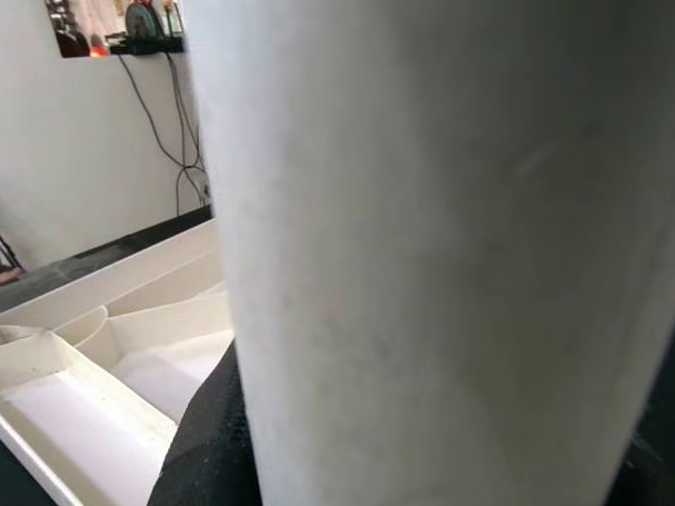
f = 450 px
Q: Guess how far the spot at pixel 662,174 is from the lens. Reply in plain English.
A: The depth is 46 mm.
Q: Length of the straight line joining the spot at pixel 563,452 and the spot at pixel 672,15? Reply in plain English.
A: ~52 mm
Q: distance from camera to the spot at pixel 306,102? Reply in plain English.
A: Looks like 45 mm.
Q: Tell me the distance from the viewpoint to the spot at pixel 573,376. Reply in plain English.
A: I'd estimate 55 mm.
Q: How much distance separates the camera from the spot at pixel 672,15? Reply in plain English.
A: About 39 mm from the camera.
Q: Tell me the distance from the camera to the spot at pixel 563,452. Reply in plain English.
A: Somewhere near 60 mm.
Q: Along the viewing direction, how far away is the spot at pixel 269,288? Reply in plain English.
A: The depth is 55 mm.
